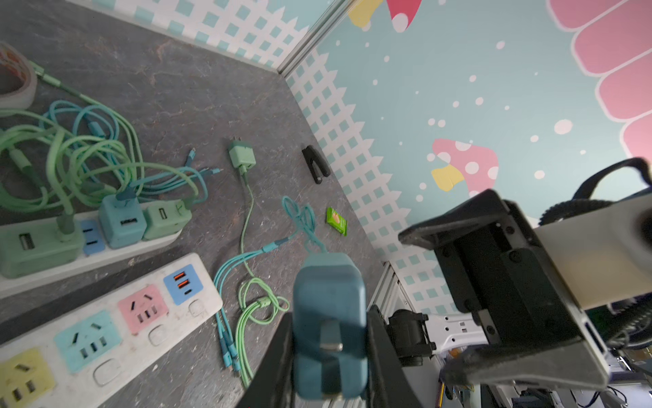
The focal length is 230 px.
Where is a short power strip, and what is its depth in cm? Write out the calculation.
Location: (66, 364)
Opposite edges: (87, 304), (125, 383)
Span in the image = √((125 − 87)² + (383 − 304)²) = 88 px
Actual span ≈ 7.6 cm
Depth = focal length × actual span ÷ span in the image = 230 × 7.6 ÷ 88 = 19.9 cm
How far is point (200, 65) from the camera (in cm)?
48.9
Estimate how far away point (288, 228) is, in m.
0.489
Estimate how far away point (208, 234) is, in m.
0.349
